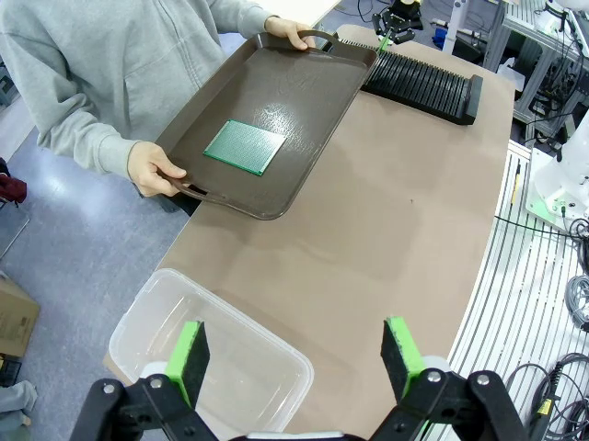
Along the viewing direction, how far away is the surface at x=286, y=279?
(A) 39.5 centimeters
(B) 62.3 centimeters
B
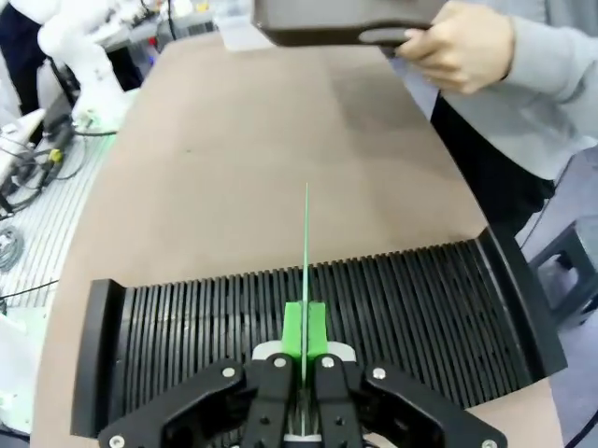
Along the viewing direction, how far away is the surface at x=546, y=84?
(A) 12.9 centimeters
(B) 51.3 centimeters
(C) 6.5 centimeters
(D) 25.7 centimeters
D
